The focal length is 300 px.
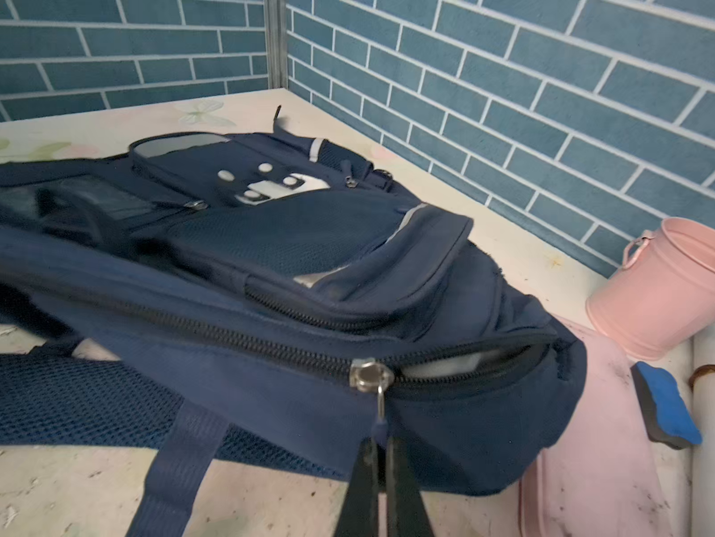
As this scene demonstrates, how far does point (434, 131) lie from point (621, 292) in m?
0.378

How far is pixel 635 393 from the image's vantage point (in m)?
0.273

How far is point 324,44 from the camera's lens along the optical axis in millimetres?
641

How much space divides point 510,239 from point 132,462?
0.474 metres

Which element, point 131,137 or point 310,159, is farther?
point 131,137

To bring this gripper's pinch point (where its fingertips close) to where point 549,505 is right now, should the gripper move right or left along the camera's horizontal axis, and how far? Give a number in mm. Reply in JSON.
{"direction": "right", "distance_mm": 120}

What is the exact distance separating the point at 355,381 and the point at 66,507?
21.3 centimetres

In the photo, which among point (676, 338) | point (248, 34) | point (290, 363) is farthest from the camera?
point (248, 34)

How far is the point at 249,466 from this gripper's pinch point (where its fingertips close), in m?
0.154

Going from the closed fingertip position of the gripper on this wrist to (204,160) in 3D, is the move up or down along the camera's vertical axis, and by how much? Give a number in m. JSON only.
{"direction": "up", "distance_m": 0.168}

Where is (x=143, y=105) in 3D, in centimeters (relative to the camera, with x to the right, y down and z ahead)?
(-35.9, -25.6, 55.1)

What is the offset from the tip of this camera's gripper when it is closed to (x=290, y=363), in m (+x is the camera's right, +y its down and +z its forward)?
(-0.030, -0.022, 0.019)

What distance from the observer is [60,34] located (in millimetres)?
496

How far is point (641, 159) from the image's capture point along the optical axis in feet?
1.186

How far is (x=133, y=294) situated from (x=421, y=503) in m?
0.112

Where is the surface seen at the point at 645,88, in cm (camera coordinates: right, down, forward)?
(33.8, -19.7, 33.7)

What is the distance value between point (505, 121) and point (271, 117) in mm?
424

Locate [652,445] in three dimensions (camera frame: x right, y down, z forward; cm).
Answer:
(26.7, 14.9, 24.7)

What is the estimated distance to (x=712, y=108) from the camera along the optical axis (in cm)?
30.6

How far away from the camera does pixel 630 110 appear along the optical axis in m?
0.353

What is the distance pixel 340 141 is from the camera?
0.586 meters

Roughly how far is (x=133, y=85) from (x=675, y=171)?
842 millimetres

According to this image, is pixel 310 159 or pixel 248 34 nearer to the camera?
pixel 310 159

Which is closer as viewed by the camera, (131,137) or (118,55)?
(131,137)

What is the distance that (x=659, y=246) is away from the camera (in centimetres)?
27.8

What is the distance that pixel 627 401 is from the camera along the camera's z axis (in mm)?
239

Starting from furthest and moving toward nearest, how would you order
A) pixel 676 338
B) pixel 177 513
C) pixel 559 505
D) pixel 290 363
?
pixel 676 338 → pixel 559 505 → pixel 177 513 → pixel 290 363
